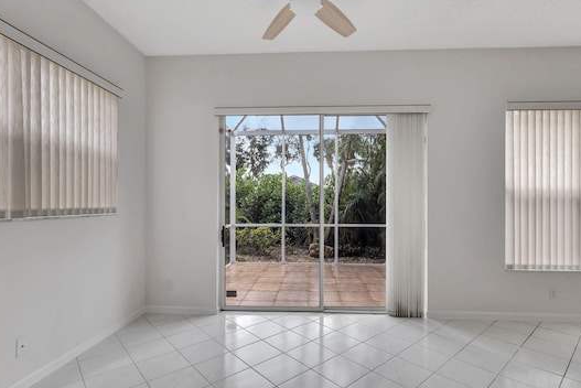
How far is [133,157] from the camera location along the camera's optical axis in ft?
9.95

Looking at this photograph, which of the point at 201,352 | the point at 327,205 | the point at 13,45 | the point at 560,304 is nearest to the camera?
the point at 13,45

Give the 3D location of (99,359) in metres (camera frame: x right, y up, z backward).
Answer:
(-1.46, -1.28, -2.20)

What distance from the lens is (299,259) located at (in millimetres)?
4771

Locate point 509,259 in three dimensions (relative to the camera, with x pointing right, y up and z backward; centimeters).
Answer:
(229, -69, -280)

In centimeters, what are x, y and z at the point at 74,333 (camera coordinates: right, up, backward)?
(-167, -109, -225)

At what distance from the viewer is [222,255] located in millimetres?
3224

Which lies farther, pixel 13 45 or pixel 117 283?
pixel 117 283

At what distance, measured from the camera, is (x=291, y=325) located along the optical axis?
2.76 meters

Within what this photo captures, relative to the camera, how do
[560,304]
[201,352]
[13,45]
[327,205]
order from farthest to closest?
[327,205]
[560,304]
[201,352]
[13,45]

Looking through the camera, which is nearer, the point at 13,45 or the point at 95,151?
the point at 13,45

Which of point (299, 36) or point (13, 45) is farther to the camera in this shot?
point (299, 36)

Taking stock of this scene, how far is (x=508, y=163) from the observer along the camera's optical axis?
2847 mm

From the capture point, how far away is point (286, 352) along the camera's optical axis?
7.37ft

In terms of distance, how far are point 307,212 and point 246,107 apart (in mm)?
2003

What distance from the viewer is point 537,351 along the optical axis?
2.16 m

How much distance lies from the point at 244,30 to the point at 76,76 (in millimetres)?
1434

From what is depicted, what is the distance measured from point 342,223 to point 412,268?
1.87 metres

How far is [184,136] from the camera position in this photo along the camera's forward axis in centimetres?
322

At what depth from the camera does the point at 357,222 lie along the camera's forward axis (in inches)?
188

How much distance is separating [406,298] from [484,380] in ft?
3.72

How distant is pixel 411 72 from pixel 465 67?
56cm

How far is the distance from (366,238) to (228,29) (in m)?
3.57
